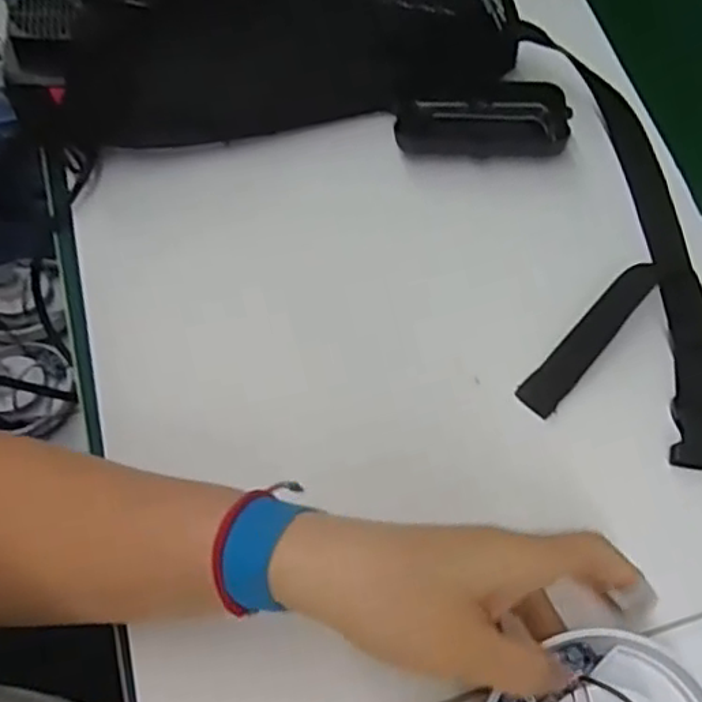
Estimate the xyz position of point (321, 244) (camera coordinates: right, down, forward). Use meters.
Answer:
(-0.014, -0.066, 0.505)

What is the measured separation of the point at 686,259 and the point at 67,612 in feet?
1.21

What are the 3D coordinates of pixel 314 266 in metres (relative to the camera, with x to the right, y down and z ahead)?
(-0.018, -0.052, 0.504)

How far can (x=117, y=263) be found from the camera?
1.671ft

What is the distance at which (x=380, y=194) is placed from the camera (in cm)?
50.7

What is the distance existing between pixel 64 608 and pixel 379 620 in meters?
0.15

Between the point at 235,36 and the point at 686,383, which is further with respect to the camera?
the point at 235,36

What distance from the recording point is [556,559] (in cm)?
30.8

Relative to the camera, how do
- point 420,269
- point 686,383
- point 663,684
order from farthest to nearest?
1. point 420,269
2. point 686,383
3. point 663,684

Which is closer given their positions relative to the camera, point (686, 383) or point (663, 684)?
point (663, 684)

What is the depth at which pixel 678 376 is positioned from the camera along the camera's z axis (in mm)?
416

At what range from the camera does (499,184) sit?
0.51 metres

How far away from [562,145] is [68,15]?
1.059 feet

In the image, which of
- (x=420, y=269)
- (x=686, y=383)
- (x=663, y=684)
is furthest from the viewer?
(x=420, y=269)

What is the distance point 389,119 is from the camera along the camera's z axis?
51.9 centimetres

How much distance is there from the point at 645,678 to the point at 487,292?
0.877 ft

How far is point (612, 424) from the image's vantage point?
0.42 meters

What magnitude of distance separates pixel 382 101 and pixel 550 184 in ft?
0.41

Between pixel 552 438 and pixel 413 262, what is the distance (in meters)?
0.15

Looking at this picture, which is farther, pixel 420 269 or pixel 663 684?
pixel 420 269

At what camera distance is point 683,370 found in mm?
417

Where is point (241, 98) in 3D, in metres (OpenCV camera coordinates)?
(-0.064, -0.162, 0.529)

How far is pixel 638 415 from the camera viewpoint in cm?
42.0
